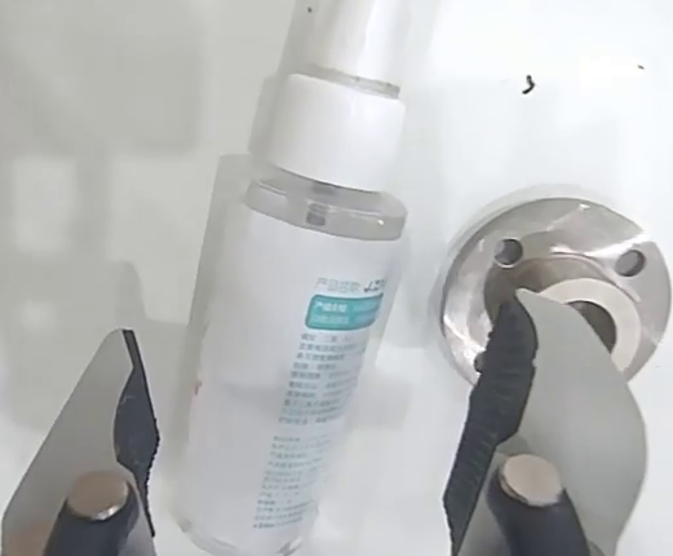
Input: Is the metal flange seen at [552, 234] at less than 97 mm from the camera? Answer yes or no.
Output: no
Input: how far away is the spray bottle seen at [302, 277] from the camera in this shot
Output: The camera is 5.1 in from the spray bottle seen at [302, 277].
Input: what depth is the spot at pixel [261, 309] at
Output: About 5.2 in from the camera.
